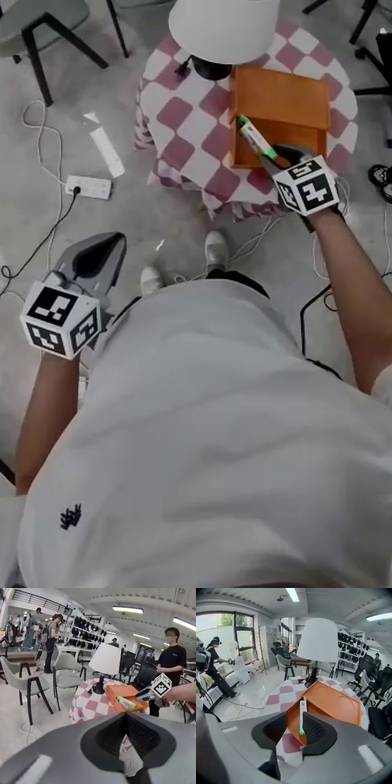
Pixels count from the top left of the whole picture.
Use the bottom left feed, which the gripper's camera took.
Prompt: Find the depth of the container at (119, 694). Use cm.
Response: 53.1 centimeters.

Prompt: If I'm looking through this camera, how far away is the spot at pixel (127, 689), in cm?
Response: 61.5 centimeters.

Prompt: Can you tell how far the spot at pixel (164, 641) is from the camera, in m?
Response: 3.137 meters.

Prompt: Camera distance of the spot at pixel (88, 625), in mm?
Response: 2755 millimeters.

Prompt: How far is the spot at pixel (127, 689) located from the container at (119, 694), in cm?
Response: 12.7 centimeters.

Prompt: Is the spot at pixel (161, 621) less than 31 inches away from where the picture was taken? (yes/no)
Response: No.

